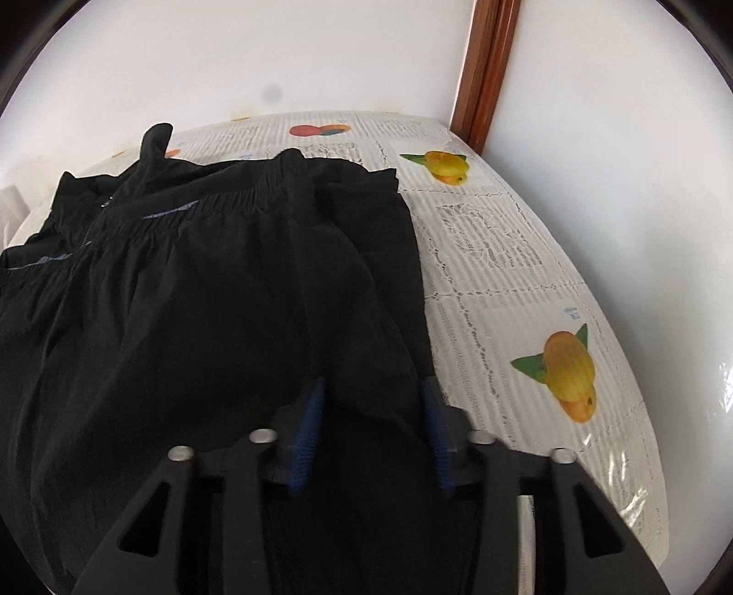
Query: So which is further, point [190, 245] or point [325, 83]?
Result: Point [325, 83]
Query: So which is further, point [503, 311] or point [509, 157]?
Result: Point [509, 157]
Query: So which is further, point [237, 510] or point [546, 448]?
Result: Point [546, 448]
